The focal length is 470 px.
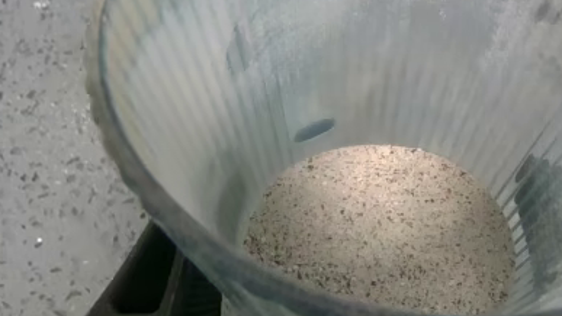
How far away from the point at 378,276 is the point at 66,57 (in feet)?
0.556

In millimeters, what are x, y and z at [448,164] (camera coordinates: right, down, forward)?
(59, 2, 160)

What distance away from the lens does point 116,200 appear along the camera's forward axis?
17.9cm

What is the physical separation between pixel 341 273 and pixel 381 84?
61mm

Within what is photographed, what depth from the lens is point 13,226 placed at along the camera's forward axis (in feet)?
0.579

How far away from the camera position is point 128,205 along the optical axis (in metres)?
0.178

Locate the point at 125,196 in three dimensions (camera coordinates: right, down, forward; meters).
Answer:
(-0.056, 0.015, 0.180)

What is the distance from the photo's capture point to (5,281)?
6.49 inches

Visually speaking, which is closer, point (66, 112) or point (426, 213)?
point (426, 213)

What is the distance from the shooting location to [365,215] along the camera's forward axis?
0.154 m

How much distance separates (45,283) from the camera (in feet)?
0.536

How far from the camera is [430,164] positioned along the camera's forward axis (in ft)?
0.527

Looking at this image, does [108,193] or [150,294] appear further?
[108,193]

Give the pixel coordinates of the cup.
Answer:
[433, 63]

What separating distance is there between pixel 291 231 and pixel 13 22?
176mm

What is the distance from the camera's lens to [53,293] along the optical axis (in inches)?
6.34

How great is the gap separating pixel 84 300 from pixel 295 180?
0.080m
